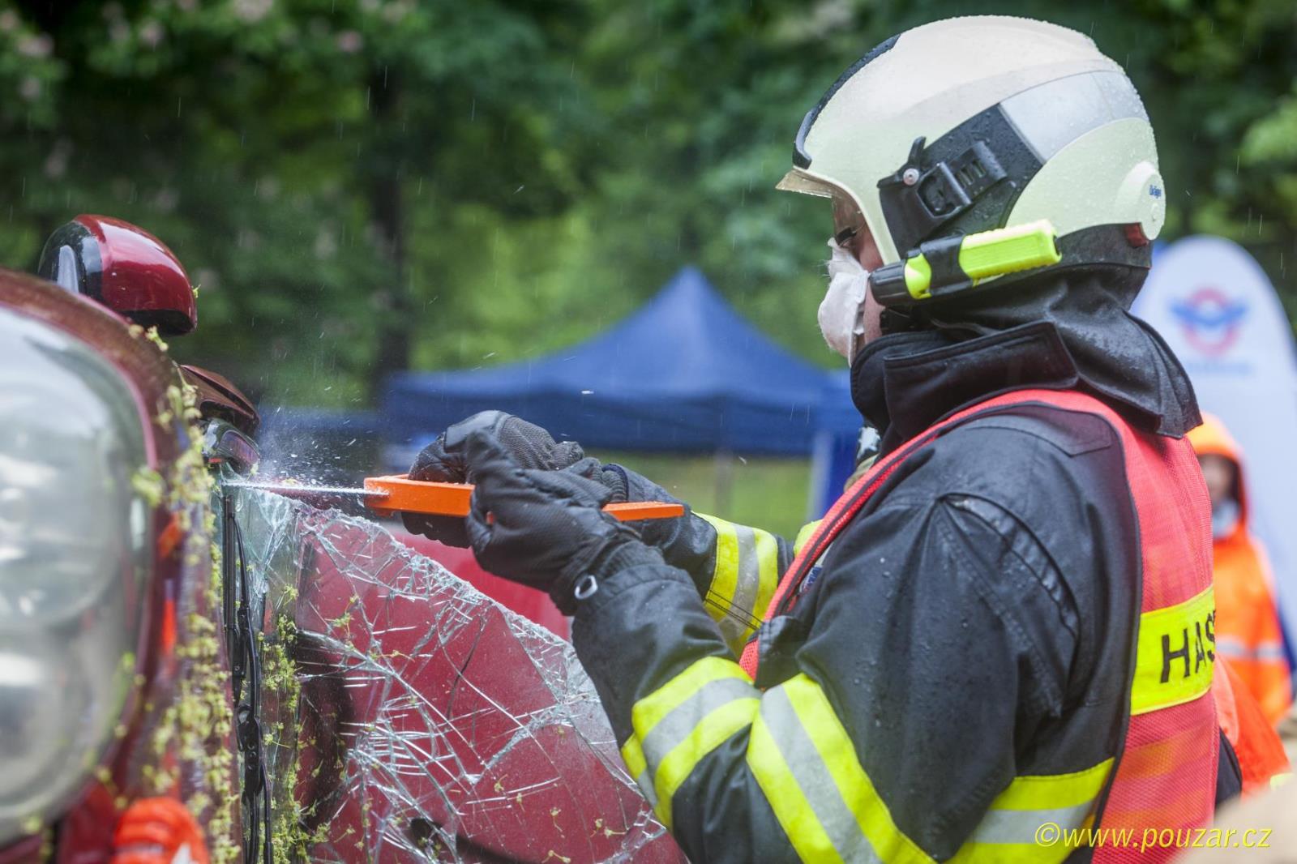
Query: Measure longest side of the orange hand tool at 436,497. Answer in m. Just the number.
Result: 0.37
Query: What depth would a depth sensor at the camera report for the black glove at 544,527, in m? Just the number.
Result: 1.53
Query: I'm curious how wide the white helmet at 986,140 is. Answer in m. Just the number.
Result: 0.22
